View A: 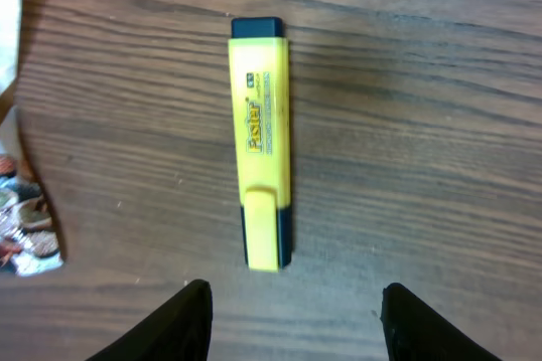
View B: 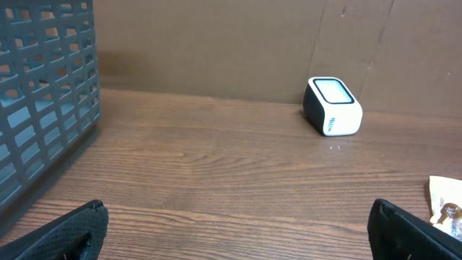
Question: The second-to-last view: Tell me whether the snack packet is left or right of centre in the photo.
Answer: left

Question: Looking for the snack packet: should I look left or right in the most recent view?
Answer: right

